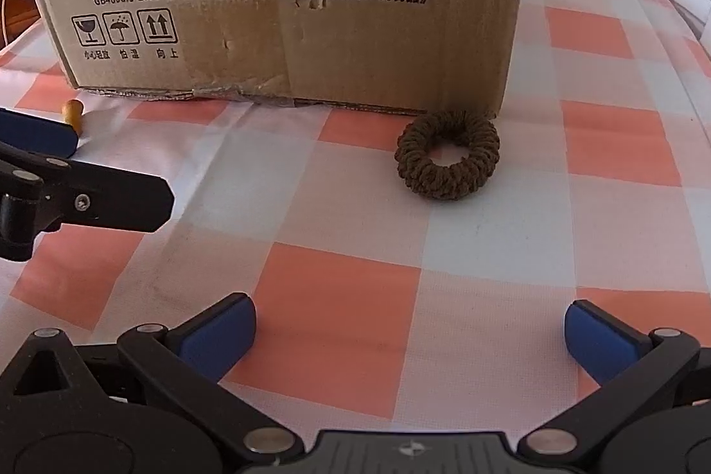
required jaw opening for the brown hair scrunchie: 40 mm
the brown hair scrunchie z-depth: 179 mm
est. distance the cardboard box at 354,27 to the brown hair scrunchie at 433,181: 70 mm
